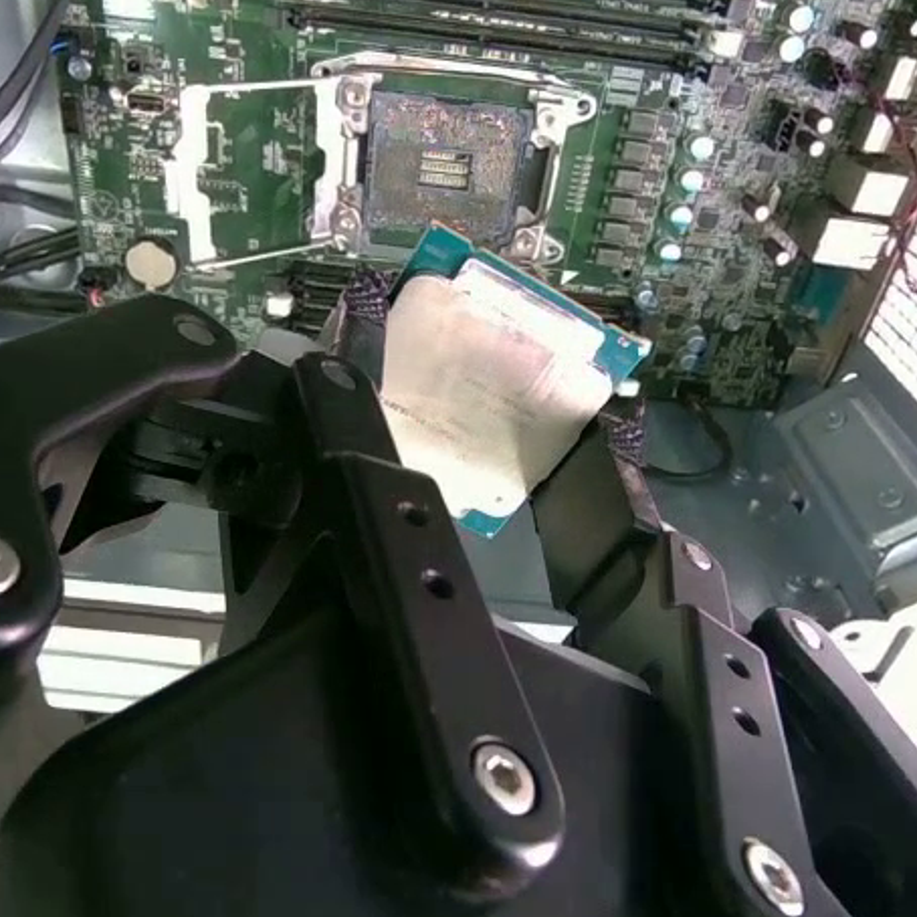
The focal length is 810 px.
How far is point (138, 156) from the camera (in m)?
0.302
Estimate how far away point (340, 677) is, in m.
0.073
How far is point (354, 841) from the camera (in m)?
0.061
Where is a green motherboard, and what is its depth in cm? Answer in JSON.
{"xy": [273, 124], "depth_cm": 29.4}
